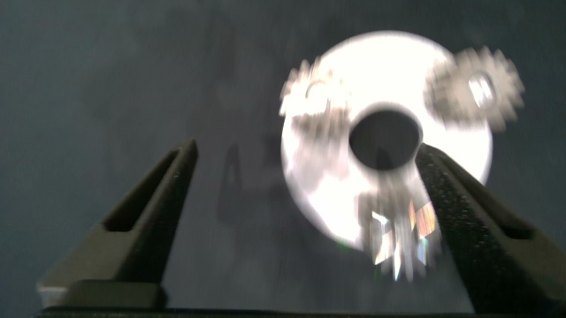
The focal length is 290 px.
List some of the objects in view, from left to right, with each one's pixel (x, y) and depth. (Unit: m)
1. metal gear: [316, 99], 0.189 m
2. white ring: [380, 70], 0.186 m
3. metal gear: [475, 88], 0.161 m

